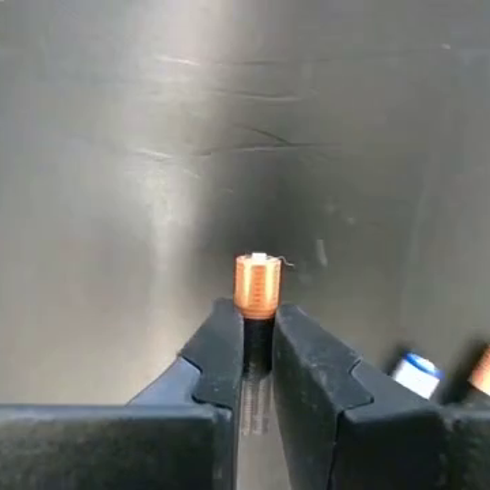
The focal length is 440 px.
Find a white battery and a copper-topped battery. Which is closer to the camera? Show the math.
White battery: at (418, 374), depth ≈ 12.6 cm
Copper-topped battery: at (267, 290), depth ≈ 9.5 cm
Depths: 9.5 < 12.6
Closer: copper-topped battery
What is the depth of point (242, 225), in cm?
12.4
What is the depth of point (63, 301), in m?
0.132
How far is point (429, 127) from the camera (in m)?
0.116
